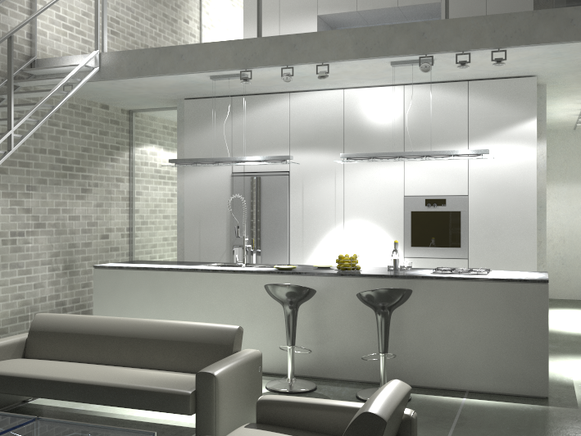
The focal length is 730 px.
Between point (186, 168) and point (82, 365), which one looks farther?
point (186, 168)

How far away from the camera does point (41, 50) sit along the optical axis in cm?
836

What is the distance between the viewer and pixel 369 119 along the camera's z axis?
849cm

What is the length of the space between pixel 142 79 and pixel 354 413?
17.2 feet

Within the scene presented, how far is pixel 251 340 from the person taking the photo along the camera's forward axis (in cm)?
693

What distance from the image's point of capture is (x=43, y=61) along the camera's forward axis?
321 inches

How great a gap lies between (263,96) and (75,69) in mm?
2367

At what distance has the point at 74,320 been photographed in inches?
222

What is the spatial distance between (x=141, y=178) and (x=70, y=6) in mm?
2530

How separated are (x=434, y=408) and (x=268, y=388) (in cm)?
140

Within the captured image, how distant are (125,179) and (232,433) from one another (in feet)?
23.0

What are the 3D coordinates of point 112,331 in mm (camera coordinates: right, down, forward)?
(-1357, 867, 5479)

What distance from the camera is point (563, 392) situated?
637cm

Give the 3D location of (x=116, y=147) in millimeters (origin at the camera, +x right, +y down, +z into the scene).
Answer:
(-2406, -971, 9933)

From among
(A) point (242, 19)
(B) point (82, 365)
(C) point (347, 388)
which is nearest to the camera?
(B) point (82, 365)

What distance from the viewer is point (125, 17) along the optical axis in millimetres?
10145

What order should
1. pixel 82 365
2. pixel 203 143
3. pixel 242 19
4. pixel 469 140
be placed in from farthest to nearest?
pixel 242 19
pixel 203 143
pixel 469 140
pixel 82 365

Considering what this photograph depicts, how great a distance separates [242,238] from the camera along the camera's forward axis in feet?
29.4

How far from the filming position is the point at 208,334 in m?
5.24

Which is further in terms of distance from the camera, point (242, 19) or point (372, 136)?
point (242, 19)

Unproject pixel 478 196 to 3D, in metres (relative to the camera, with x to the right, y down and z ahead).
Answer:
(2.05, -0.24, 8.12)

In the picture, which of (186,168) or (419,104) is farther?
(186,168)

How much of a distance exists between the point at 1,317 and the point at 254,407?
154 inches
